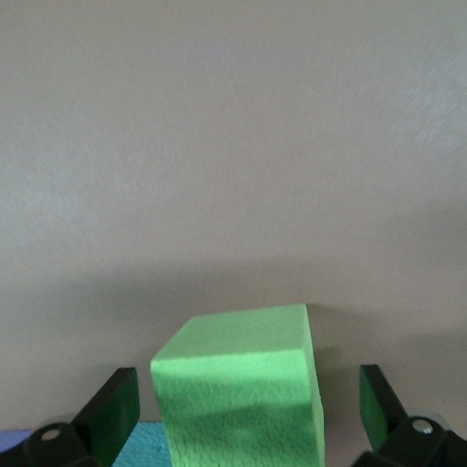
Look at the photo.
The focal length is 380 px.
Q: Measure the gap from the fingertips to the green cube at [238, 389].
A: It measures 3.8cm.
